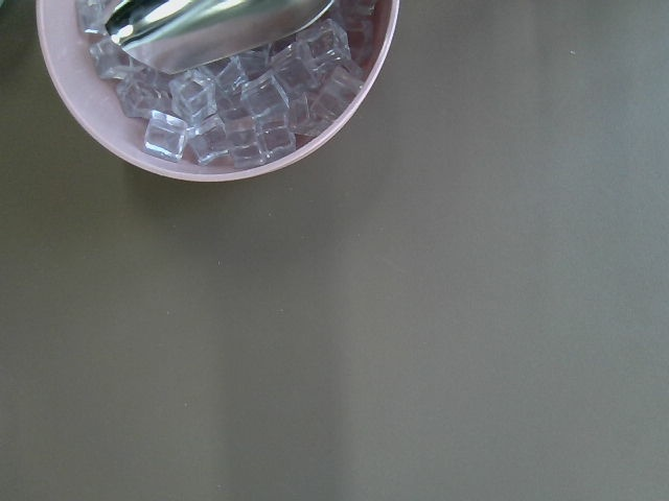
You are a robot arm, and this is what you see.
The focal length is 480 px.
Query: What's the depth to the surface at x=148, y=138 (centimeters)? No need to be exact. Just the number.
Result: 29
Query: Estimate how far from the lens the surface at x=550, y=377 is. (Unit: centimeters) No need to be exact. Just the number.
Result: 33
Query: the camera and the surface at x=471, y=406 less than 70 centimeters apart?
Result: yes
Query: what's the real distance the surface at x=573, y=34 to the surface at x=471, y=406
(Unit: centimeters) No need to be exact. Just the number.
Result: 26
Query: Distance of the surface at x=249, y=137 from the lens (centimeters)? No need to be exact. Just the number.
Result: 30
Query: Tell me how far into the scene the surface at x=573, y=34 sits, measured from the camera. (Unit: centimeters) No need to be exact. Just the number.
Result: 32
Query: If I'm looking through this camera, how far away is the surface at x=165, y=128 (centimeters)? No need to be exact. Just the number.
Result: 29
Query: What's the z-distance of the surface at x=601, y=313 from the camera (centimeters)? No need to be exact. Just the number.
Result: 32
